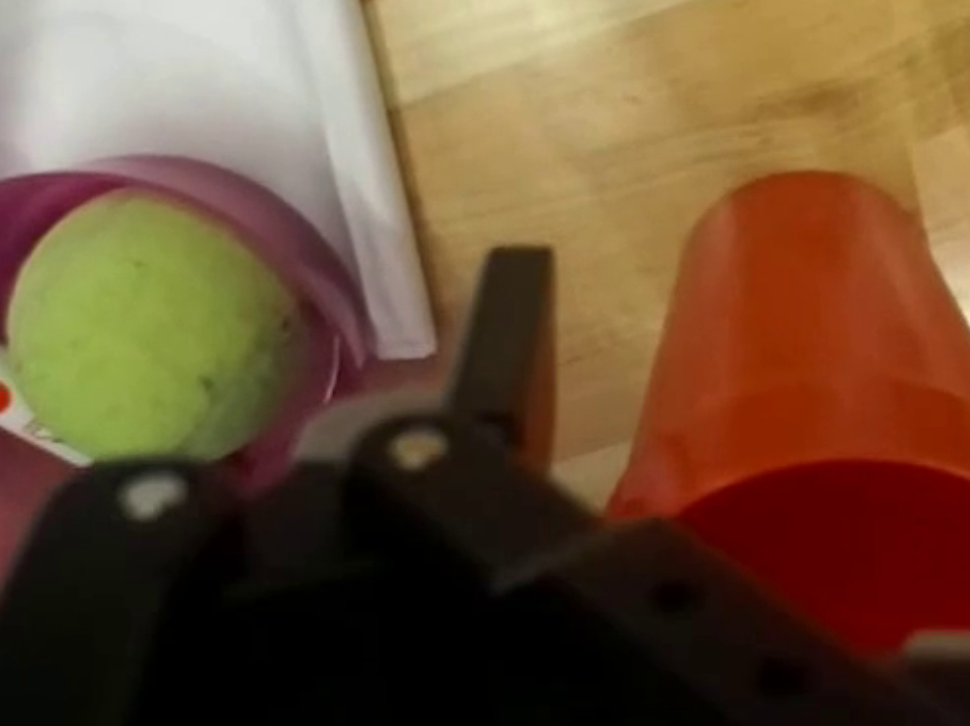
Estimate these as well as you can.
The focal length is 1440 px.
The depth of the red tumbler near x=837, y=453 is 8.7 inches.
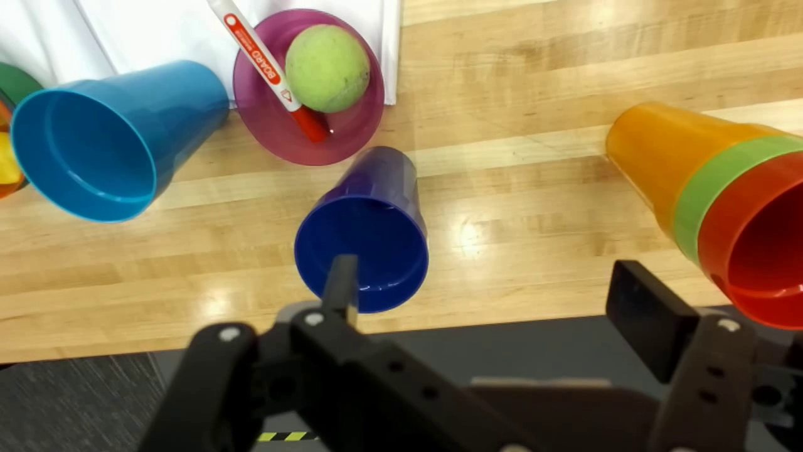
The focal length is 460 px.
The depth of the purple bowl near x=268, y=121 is 15.2 inches.
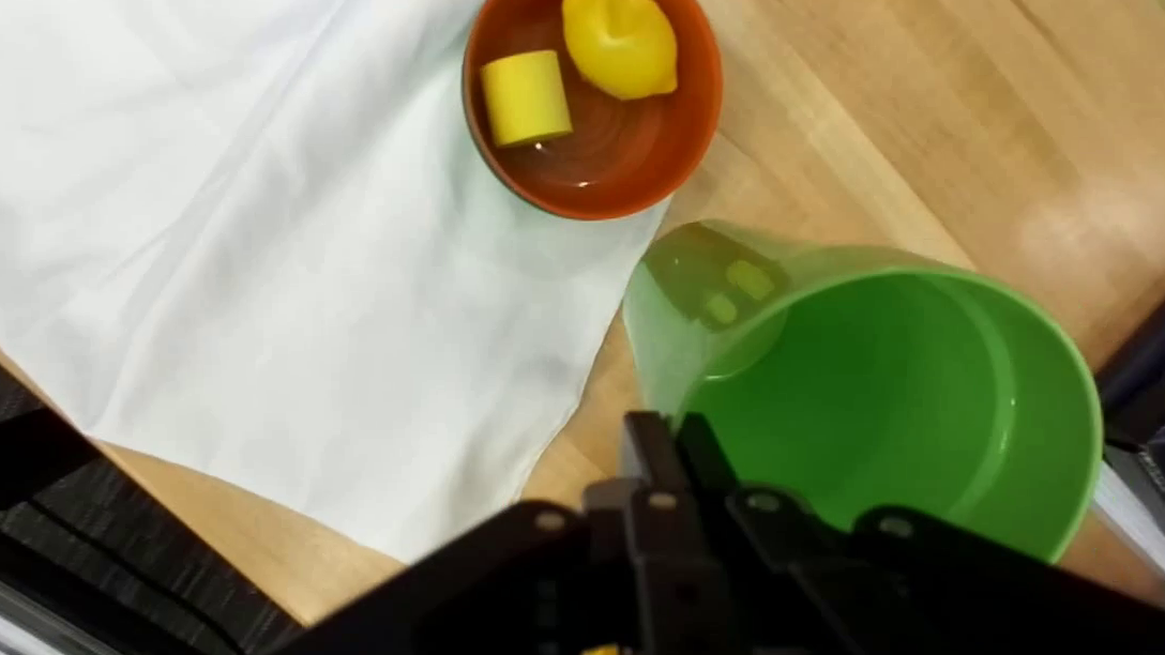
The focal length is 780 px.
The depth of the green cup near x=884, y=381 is 9.1 inches.
